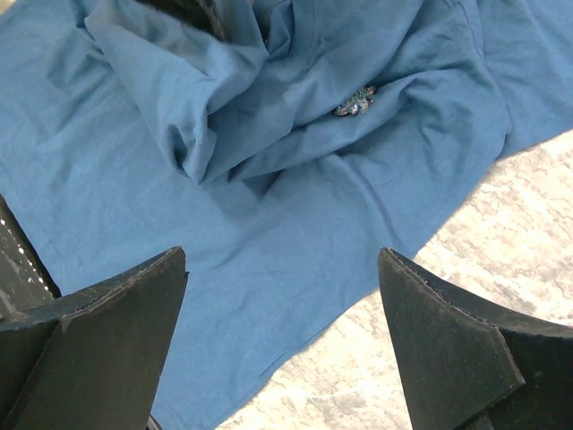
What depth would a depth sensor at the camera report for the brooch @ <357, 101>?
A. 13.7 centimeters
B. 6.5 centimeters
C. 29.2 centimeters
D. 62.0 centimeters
C. 29.2 centimeters
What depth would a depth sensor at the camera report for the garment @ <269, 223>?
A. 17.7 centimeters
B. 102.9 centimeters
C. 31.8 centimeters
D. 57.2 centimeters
C. 31.8 centimeters
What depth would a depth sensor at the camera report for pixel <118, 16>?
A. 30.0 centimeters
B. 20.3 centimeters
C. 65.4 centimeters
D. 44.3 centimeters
A. 30.0 centimeters
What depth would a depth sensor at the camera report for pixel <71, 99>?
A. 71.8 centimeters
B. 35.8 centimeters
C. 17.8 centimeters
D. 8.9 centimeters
B. 35.8 centimeters
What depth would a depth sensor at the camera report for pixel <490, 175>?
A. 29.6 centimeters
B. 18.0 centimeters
A. 29.6 centimeters
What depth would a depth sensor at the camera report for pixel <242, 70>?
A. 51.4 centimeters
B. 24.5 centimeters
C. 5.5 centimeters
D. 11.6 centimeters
B. 24.5 centimeters
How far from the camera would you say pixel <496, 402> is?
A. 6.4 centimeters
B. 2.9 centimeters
A. 6.4 centimeters
